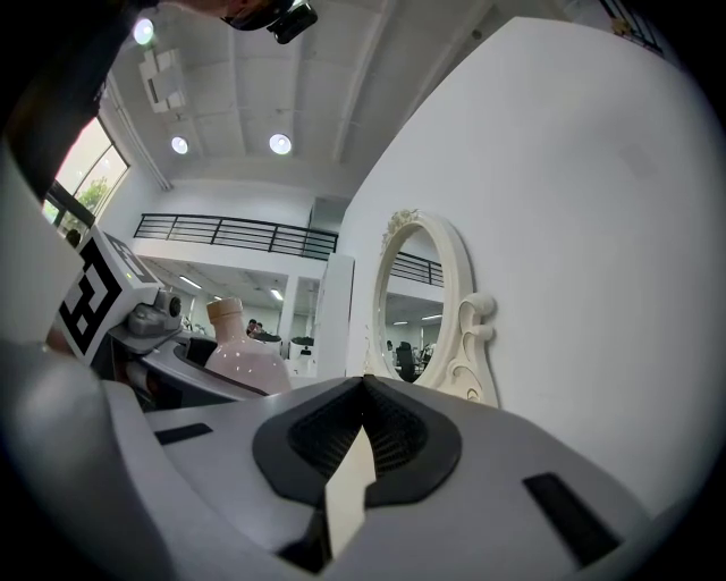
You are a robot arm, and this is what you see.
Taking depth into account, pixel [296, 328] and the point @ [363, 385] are 4.82 m apart.
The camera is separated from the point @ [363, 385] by 0.10 m.
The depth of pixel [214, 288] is 4.48 m.
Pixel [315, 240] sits 3.77 m from the camera.
